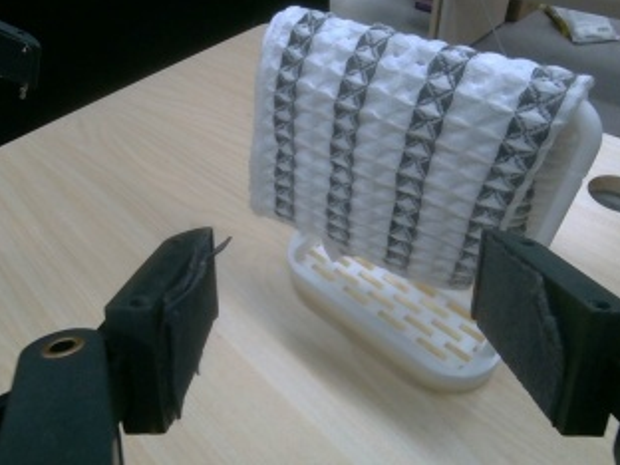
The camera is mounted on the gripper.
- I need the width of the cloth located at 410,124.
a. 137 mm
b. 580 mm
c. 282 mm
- a
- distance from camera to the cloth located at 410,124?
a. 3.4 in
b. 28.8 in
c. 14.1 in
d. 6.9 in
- d
